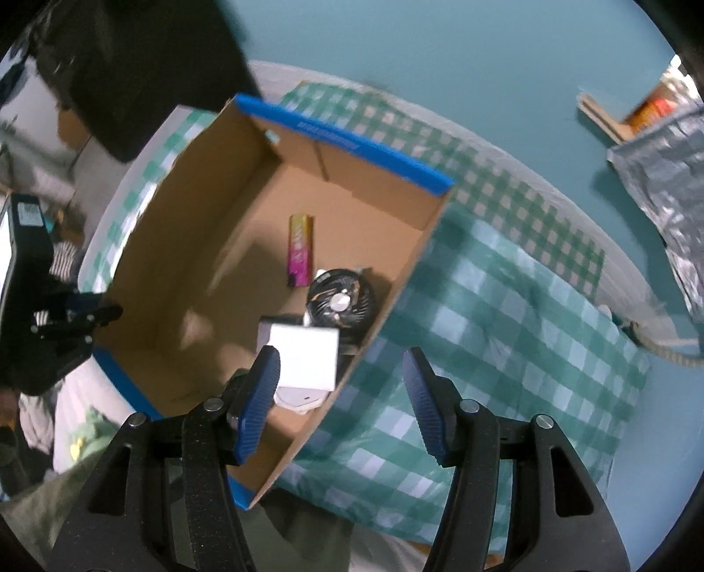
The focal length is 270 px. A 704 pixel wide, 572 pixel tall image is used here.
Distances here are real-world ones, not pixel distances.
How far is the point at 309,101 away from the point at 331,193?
62.2 centimetres

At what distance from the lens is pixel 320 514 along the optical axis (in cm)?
24.4

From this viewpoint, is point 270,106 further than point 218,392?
No

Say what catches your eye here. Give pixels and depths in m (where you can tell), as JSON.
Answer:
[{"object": "white charger", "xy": [306, 361], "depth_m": 0.191}, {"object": "rope", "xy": [669, 352]}, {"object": "checked cloth", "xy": [506, 317], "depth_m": 0.265}, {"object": "silver foil bag", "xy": [660, 167]}]

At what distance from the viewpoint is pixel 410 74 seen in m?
0.526

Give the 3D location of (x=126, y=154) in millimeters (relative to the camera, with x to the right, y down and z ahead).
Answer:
(-809, -491, 691)

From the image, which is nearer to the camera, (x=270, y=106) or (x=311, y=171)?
(x=270, y=106)

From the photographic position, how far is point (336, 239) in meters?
0.292

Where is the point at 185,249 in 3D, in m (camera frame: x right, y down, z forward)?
(-0.180, -0.041, 0.275)

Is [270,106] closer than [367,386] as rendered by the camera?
Yes

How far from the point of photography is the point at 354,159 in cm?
22.0

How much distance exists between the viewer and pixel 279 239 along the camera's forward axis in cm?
29.7

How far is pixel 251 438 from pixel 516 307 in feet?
0.986

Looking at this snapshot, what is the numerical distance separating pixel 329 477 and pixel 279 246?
0.271 metres

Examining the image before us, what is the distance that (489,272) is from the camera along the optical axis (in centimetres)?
27.4

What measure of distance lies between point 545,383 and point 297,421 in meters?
0.299

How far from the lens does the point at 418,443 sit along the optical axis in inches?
9.96

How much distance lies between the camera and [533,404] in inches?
9.64
